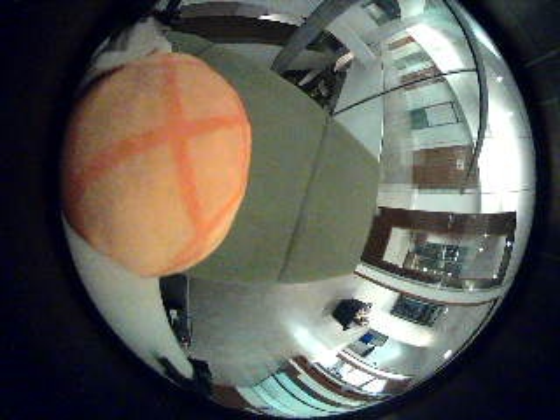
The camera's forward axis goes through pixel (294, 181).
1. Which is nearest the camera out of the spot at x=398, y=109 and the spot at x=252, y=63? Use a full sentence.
Looking at the spot at x=398, y=109 and the spot at x=252, y=63, what sits nearer the lens is the spot at x=252, y=63.
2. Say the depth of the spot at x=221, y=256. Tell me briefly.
The spot at x=221, y=256 sits 31.0 centimeters from the camera.
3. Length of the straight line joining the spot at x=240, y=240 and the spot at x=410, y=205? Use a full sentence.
The straight-line distance between the spot at x=240, y=240 and the spot at x=410, y=205 is 202.5 centimeters.
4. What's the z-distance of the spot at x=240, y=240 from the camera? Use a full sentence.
In camera coordinates, the spot at x=240, y=240 has a depth of 34.4 centimeters.
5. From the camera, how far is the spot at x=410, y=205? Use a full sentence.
The range from the camera to the spot at x=410, y=205 is 141.4 centimeters.
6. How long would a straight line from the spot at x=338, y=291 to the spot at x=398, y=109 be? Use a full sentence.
The segment joining the spot at x=338, y=291 and the spot at x=398, y=109 has a length of 317.5 centimeters.
